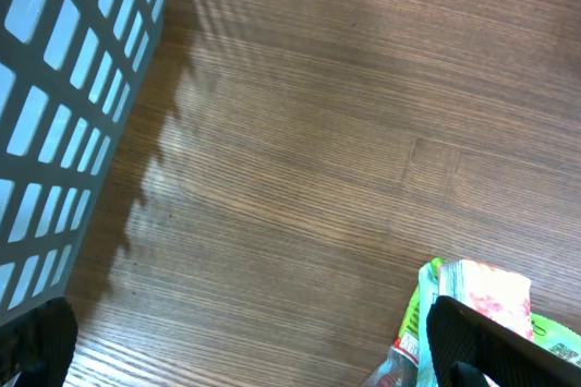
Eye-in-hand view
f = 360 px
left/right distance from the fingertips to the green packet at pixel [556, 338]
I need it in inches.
right: 8.6 inches
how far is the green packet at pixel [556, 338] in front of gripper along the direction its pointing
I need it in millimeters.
109 millimeters
